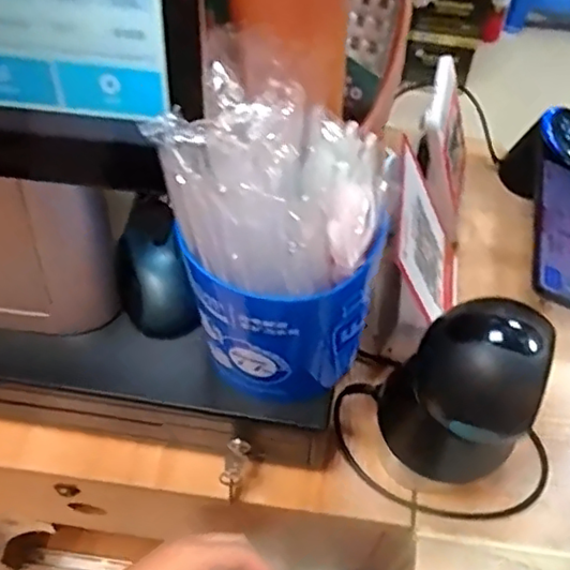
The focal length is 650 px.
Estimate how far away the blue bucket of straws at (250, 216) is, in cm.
37.5
